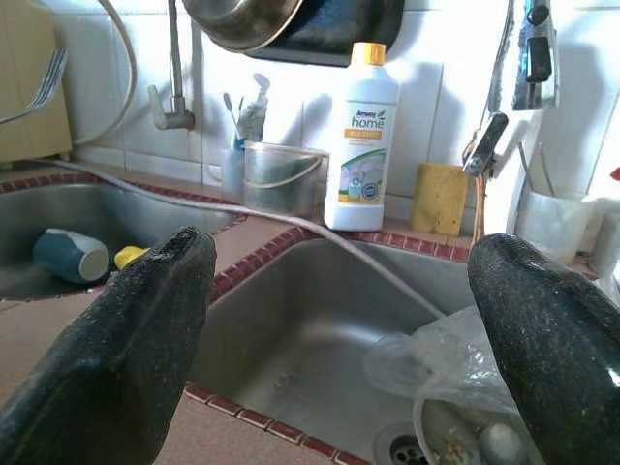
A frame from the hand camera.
(1) Which of the blue cup at (74,257) or the fork at (52,77) leaves more empty space between itself and the bottom of the image?
[A] the fork
[B] the blue cup
Solution: [A] the fork
(2) Dragging the fork at (52,77) to the left in the image: away from the centre or toward the centre?
[A] toward the centre
[B] away from the centre
Solution: [B] away from the centre
